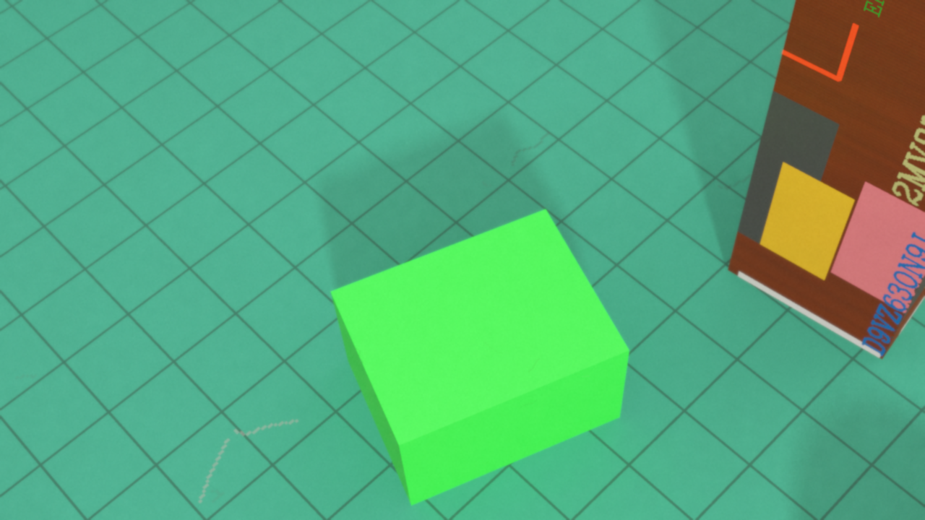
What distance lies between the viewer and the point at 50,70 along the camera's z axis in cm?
29.6

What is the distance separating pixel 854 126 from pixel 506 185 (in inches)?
3.48

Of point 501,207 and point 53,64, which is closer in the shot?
point 501,207

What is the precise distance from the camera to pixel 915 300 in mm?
230

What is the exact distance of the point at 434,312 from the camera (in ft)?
0.728

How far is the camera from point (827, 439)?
9.19 inches

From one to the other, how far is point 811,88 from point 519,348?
0.218ft

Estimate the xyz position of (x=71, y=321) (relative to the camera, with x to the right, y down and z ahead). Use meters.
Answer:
(-0.082, 0.013, 0.255)

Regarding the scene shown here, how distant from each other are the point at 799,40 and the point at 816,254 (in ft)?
0.168

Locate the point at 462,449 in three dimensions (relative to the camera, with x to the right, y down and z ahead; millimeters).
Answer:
(0, 34, 219)

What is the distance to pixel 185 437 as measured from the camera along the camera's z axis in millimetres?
240

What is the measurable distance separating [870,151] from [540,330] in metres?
0.064

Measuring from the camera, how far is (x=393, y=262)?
26.0cm

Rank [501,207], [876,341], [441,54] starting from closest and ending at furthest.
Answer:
[876,341], [501,207], [441,54]

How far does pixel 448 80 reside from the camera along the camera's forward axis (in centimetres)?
28.8

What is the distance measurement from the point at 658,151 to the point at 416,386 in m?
0.092

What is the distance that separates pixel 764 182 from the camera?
0.743 feet

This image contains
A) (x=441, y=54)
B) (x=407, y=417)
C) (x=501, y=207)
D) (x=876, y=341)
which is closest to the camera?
(x=407, y=417)

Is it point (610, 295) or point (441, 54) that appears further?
point (441, 54)

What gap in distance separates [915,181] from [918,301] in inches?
1.88

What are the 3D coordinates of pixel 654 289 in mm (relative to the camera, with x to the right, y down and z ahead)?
(40, 6, 254)

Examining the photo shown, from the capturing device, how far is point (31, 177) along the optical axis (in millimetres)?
277

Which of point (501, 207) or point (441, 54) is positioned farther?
point (441, 54)
